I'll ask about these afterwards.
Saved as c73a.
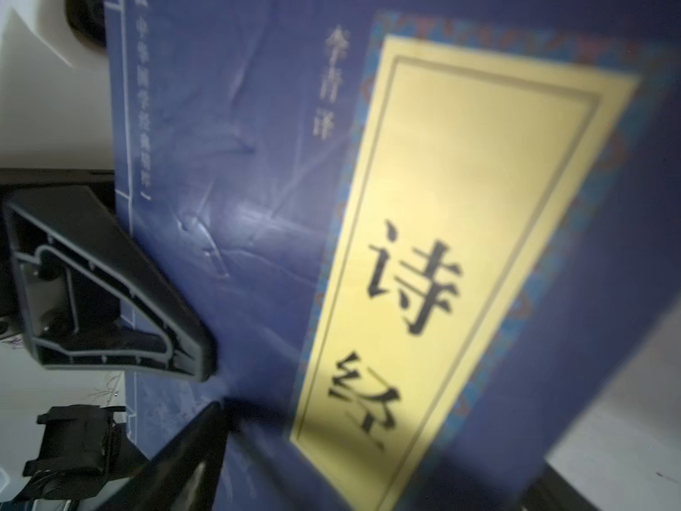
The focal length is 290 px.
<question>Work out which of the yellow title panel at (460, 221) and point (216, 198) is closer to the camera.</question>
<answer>yellow title panel at (460, 221)</answer>
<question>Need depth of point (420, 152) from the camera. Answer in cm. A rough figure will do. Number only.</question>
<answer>5</answer>
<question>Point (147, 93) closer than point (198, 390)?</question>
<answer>yes</answer>
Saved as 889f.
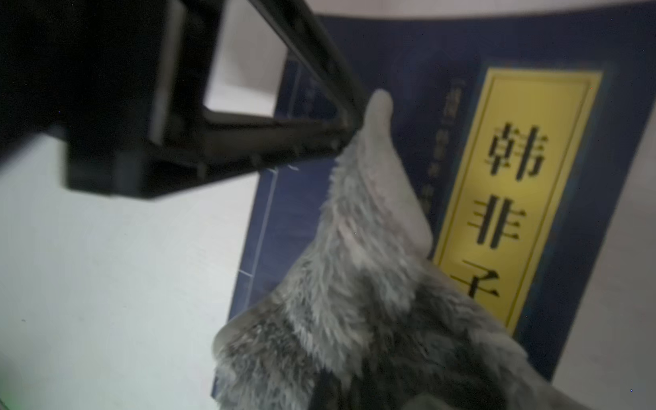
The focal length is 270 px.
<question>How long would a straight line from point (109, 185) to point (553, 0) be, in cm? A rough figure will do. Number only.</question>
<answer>15</answer>
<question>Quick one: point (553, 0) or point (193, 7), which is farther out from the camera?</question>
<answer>point (553, 0)</answer>
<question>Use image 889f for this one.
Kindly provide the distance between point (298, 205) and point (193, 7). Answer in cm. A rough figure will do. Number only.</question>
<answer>8</answer>
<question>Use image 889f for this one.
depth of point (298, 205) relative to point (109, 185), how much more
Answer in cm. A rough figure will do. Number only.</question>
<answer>6</answer>
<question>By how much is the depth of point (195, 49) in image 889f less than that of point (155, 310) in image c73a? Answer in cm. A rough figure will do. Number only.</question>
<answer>2</answer>
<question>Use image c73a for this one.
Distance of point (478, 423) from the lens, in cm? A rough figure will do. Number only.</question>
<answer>6</answer>
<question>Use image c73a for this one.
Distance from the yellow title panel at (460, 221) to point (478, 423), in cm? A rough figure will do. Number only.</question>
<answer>4</answer>
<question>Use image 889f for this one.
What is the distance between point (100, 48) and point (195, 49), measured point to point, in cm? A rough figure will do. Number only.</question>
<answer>2</answer>
